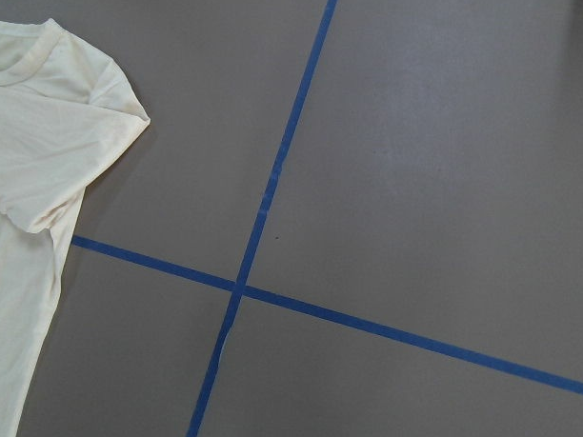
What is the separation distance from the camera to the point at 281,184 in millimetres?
441

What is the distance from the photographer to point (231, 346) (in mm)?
411

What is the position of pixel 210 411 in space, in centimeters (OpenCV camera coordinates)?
(-7.3, 17.5, 40.0)

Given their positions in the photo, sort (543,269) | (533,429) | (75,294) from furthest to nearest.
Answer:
1. (75,294)
2. (543,269)
3. (533,429)

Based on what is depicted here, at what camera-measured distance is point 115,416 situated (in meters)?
0.406

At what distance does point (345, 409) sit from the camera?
0.391 metres

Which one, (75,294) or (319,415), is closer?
(319,415)

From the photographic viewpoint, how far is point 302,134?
17.74 inches

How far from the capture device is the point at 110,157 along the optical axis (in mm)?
450

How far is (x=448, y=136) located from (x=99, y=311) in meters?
0.383

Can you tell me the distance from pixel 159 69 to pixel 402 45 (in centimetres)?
26.3

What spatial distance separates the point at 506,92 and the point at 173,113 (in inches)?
13.55

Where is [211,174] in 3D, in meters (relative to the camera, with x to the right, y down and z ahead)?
(-0.081, -0.045, 0.449)

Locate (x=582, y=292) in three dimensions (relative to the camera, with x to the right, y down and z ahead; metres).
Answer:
(0.265, 0.068, 0.397)

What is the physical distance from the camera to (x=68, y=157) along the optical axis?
45.9 cm

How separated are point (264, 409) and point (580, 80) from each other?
447 millimetres

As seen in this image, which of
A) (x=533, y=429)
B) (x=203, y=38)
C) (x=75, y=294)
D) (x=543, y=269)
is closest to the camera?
(x=533, y=429)

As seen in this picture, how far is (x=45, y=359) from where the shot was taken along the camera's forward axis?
422 millimetres

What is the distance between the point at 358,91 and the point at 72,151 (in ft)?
0.995

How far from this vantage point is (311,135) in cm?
45.0

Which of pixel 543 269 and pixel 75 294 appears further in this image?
pixel 75 294

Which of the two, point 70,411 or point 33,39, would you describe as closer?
point 70,411

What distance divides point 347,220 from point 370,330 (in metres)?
0.106
